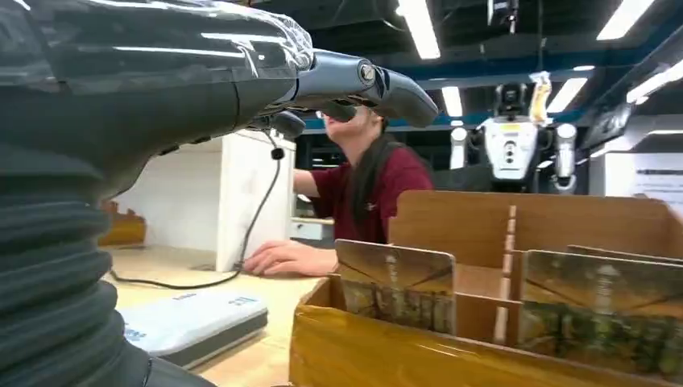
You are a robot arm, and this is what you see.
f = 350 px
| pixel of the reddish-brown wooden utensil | Not in frame |
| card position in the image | (395, 284) |
